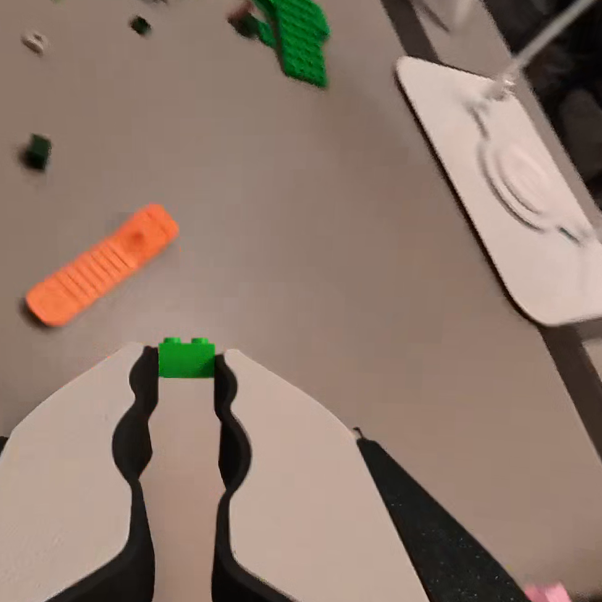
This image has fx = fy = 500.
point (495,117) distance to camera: 48.1cm
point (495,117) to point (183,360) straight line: 41.7cm
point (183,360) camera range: 13.6cm
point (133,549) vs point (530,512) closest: point (133,549)
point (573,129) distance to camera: 328.6cm
